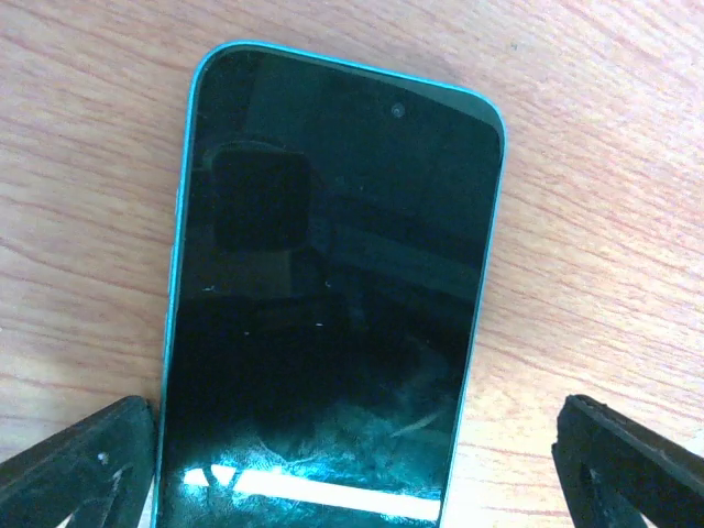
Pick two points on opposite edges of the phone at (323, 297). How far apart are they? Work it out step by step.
True span ≈ 7.3 cm
Endpoints: (169, 280), (477, 315)
Apparent span = √((477 - 169)² + (315 - 280)²) = 310 px
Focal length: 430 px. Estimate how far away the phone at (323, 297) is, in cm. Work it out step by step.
Distance = focal length · true span / apparent span = 430 · 7.3 / 310 = 10.1 cm
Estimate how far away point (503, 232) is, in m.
0.115
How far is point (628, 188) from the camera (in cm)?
12.4
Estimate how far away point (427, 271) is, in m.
0.103
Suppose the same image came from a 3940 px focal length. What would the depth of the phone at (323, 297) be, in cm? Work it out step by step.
Distance = focal length · true span / apparent span = 3940 · 7.3 / 310 = 92.8 cm
